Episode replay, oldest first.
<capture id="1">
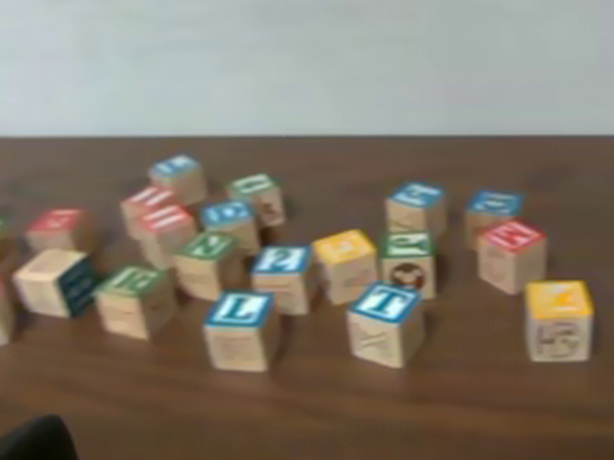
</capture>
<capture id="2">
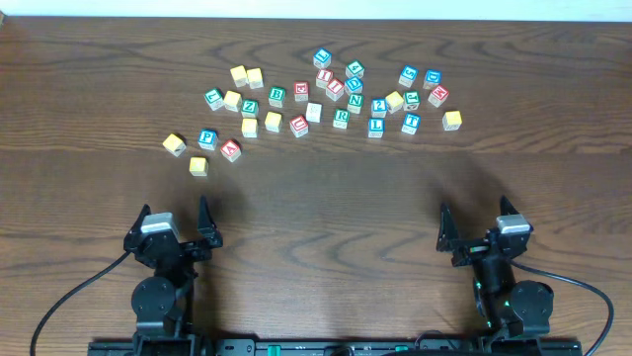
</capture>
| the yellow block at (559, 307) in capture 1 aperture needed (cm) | 3.4 |
